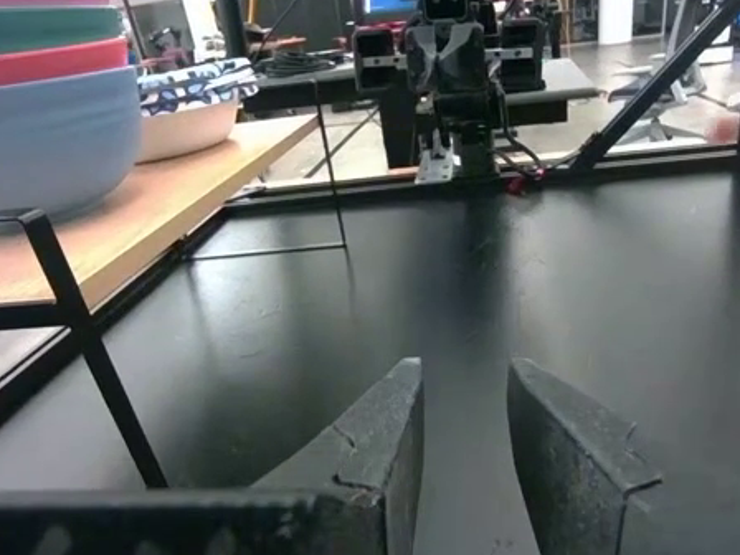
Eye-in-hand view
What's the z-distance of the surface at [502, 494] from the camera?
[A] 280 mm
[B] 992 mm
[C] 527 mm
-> [A] 280 mm
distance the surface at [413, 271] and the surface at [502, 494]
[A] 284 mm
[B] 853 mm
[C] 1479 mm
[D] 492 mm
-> [A] 284 mm
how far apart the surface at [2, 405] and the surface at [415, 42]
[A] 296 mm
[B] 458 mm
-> [B] 458 mm
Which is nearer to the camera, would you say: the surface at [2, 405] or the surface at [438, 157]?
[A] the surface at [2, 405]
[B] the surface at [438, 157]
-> [A] the surface at [2, 405]
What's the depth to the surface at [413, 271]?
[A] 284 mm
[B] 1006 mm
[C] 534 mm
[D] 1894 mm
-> [C] 534 mm
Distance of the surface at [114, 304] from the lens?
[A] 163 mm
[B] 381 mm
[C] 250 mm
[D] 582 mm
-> [D] 582 mm
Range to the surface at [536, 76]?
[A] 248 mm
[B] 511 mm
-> [B] 511 mm
